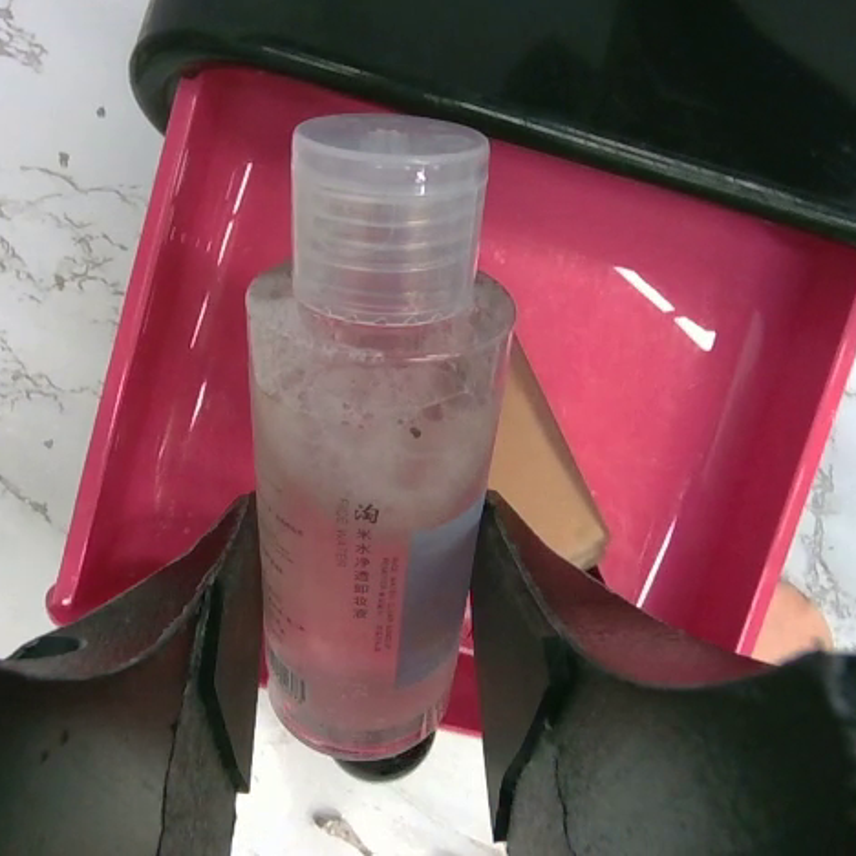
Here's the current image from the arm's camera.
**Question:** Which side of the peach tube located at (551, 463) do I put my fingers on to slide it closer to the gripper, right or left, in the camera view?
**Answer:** Right.

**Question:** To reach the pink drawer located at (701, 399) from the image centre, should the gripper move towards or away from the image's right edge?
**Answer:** Towards.

